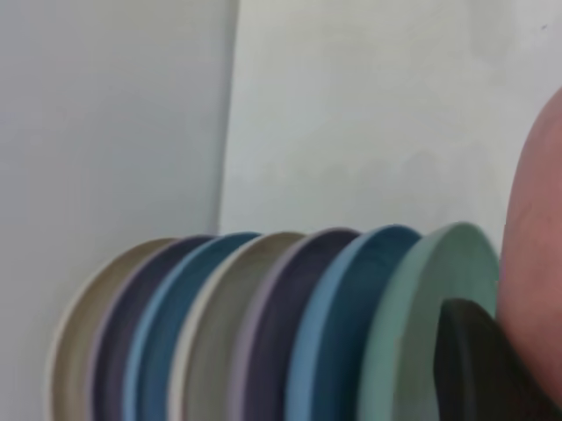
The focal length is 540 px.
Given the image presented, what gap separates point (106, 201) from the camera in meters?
0.507

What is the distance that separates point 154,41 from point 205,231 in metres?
0.197

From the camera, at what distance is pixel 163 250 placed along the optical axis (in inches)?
13.84

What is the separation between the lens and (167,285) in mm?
315

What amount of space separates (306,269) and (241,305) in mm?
41

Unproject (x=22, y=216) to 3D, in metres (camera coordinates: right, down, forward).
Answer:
(-0.221, 0.000, 0.453)

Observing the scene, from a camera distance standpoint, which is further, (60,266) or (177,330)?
(60,266)

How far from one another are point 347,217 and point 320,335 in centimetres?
23.6

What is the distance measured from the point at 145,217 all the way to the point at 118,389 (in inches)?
10.06

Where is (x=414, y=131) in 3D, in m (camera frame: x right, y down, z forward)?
(0.106, -0.071, 0.449)

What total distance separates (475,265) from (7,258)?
1.188 feet

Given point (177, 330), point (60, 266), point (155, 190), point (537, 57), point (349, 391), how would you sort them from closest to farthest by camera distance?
point (349, 391) < point (177, 330) < point (537, 57) < point (60, 266) < point (155, 190)

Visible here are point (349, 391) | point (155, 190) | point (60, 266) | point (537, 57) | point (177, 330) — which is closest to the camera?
point (349, 391)

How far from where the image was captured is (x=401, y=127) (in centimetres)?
45.6

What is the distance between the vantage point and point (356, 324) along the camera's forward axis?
258 mm

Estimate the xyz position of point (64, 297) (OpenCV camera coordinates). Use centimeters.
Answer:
(-19.8, 7.2, 48.2)

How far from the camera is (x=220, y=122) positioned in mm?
576

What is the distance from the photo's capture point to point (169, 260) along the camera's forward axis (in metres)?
0.346

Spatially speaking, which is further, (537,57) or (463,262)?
(537,57)

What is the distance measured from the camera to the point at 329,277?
0.875ft

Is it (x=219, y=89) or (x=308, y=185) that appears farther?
(x=219, y=89)

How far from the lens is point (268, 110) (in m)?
0.536

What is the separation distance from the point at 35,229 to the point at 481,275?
358mm
